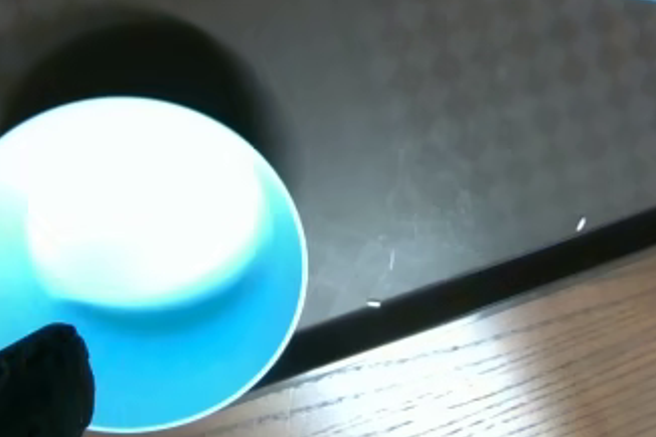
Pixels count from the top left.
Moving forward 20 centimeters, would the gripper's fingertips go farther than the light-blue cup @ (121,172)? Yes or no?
Yes
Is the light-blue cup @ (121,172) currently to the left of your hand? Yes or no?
Yes
